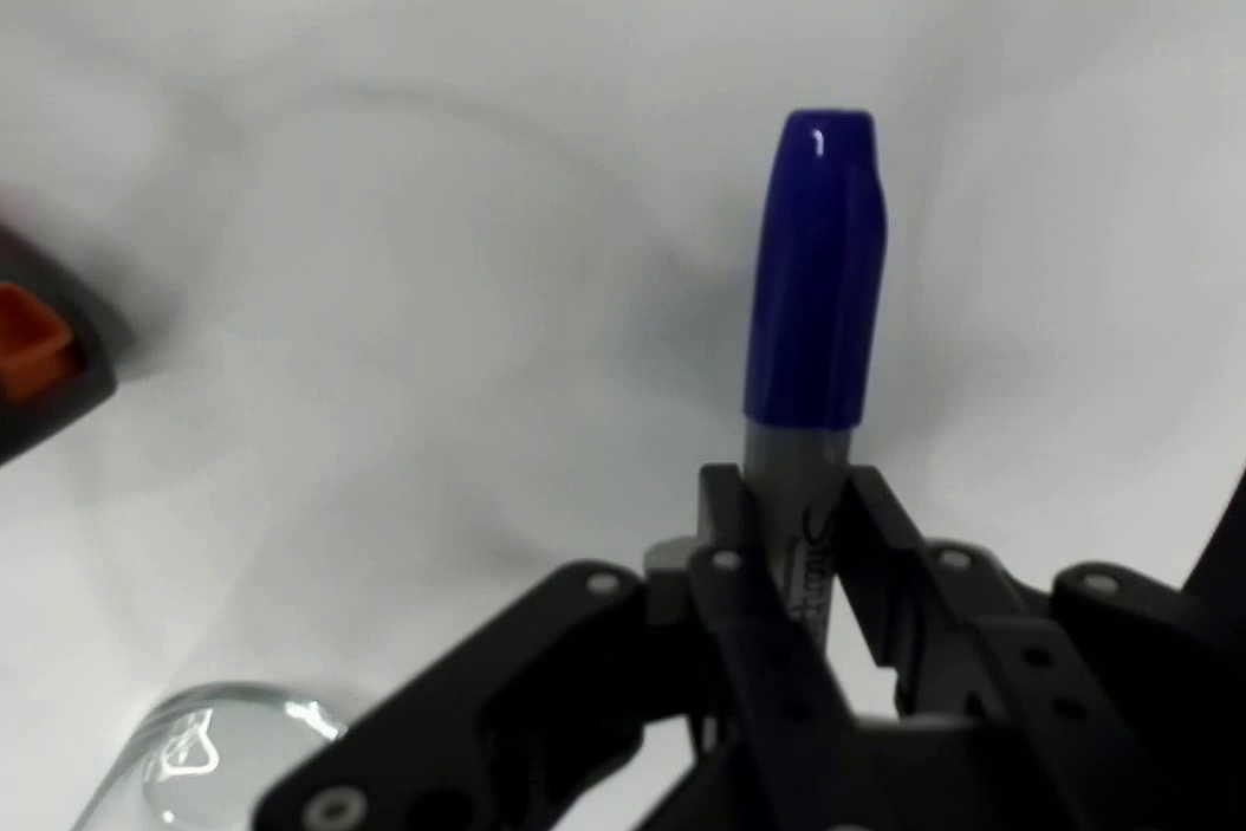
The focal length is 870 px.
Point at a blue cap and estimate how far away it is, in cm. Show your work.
Location: (825, 208)
Edge pixels: (803, 427), (836, 110)
Size in pixels = sqrt((836 - 803)^2 + (427 - 110)^2) = 319 px
Real size: about 4.9 cm
Distance = focal length * real size / size in pixels = 870 * 4.9 / 319 = 13.4 cm
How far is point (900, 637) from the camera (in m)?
0.134
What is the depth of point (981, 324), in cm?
23.4
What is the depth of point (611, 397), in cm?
23.8
